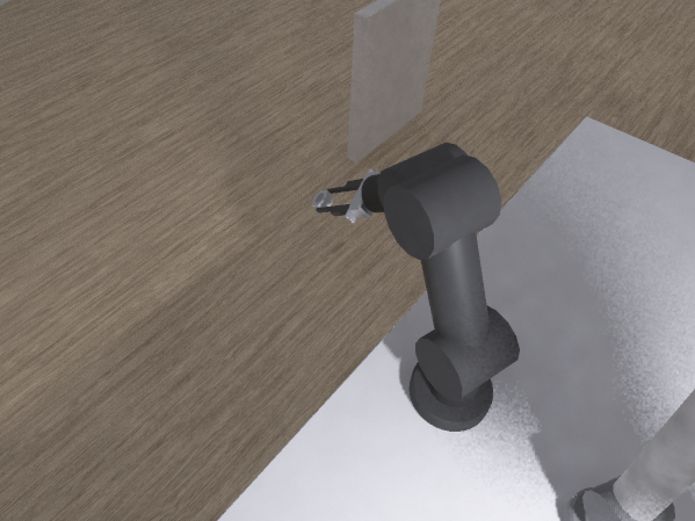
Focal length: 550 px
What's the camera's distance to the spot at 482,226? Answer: around 0.75 meters
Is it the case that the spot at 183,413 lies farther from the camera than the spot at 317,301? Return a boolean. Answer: false
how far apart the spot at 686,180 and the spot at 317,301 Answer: around 1.21 meters
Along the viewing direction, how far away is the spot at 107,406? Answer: around 1.74 meters
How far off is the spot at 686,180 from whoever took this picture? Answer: around 1.36 meters
